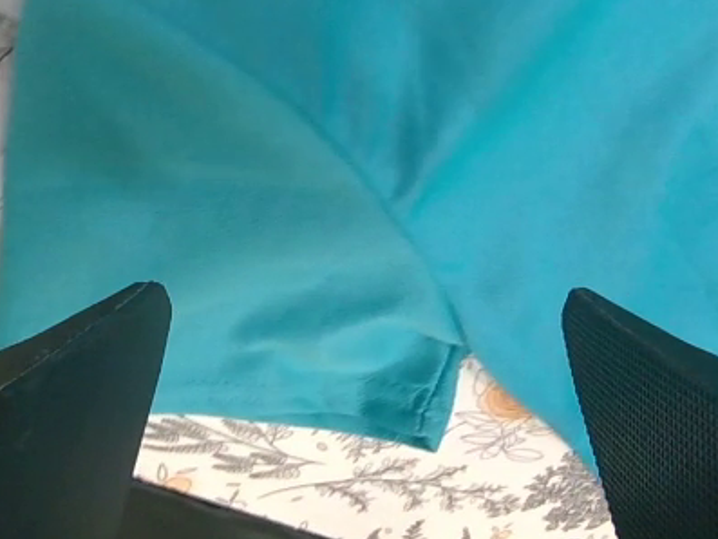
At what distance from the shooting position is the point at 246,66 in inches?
6.31

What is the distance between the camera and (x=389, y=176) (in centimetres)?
18.9

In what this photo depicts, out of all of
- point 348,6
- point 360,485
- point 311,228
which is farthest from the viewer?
point 360,485

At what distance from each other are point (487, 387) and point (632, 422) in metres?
0.164

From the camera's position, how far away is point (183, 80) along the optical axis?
158 mm

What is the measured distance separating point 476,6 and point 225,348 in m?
0.126

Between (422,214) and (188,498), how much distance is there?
0.487ft

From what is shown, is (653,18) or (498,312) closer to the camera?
(653,18)

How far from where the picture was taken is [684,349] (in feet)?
0.347

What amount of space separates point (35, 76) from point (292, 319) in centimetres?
10.2

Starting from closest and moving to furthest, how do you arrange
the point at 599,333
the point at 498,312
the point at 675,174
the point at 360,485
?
the point at 599,333, the point at 675,174, the point at 498,312, the point at 360,485

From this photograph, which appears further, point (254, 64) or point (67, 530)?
point (254, 64)

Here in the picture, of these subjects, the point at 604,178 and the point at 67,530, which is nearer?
the point at 67,530

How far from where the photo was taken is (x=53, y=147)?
16.3 centimetres

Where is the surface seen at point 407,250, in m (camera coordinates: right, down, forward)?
(0.015, -0.006, 0.212)

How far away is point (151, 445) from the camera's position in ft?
0.808

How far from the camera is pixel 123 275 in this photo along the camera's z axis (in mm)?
192

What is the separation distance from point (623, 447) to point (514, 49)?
100mm

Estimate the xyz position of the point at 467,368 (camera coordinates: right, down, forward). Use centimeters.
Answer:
(4.0, 3.6, 26.1)

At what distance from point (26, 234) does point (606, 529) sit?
0.332m

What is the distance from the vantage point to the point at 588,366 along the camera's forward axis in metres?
0.132

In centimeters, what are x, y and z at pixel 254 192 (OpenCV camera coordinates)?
(-2.7, -2.0, 18.2)

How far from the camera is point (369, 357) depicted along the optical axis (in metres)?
0.243
